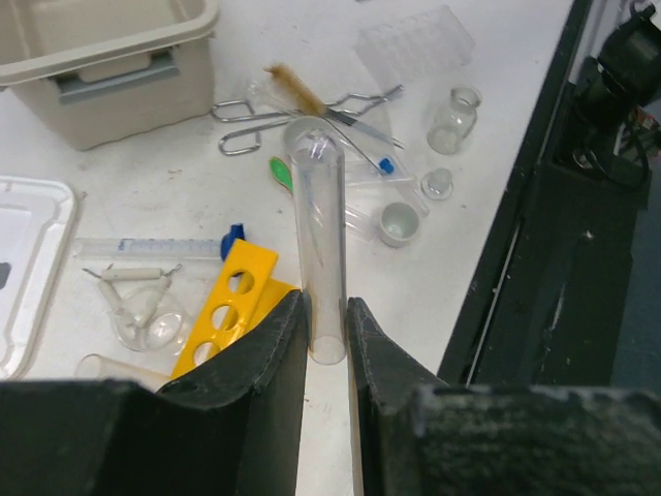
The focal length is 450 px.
Name the side of the test tube where the vial is, right or left. -> Right.
Would moving the gripper leftward in the image take it from the test tube toward the vial? -> No.
For an observer way out past the vial and the test tube, facing the camera, which would be the foreground object, the vial or the test tube? -> The vial.
If a sensor reports each object's distance from the lens in meters, which reading would be higher, the test tube or the vial? -> The vial.
